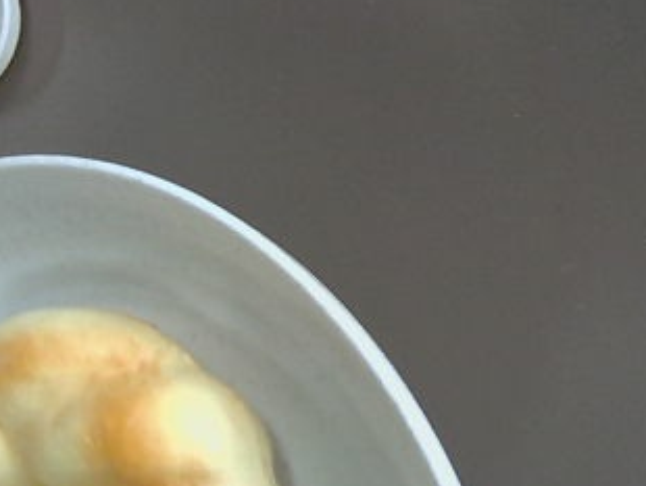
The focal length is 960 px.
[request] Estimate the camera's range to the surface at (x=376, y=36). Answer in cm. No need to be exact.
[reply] 35
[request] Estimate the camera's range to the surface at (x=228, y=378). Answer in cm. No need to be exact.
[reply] 19
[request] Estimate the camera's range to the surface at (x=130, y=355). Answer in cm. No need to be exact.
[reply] 19
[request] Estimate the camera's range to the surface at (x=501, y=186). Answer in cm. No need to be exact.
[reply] 33
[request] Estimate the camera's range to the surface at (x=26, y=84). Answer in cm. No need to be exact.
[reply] 44
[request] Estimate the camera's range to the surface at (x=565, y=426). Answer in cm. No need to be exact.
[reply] 31
